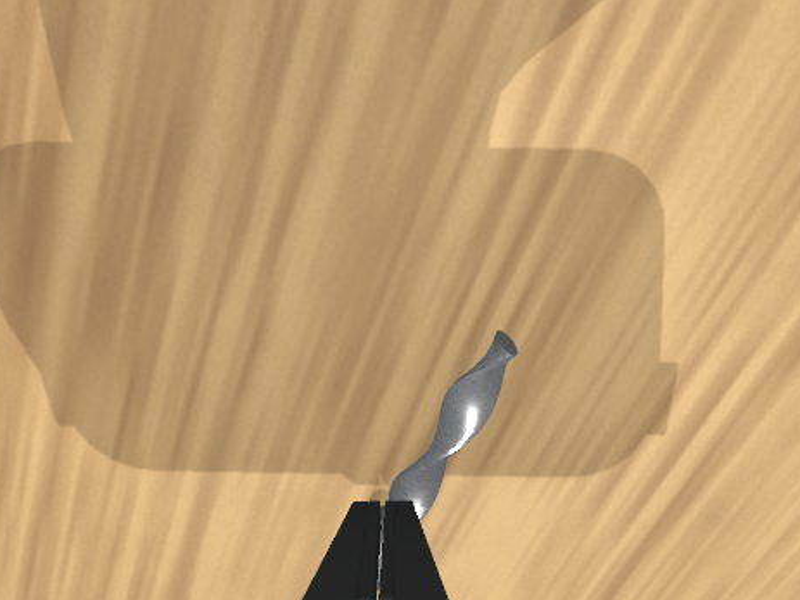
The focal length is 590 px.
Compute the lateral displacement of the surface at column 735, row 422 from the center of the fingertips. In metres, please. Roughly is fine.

0.07 m right

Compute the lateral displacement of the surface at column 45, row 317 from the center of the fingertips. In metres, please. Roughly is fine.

0.06 m left

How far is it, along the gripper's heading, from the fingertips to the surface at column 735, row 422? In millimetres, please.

6 mm

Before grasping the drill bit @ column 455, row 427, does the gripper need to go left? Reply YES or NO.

NO

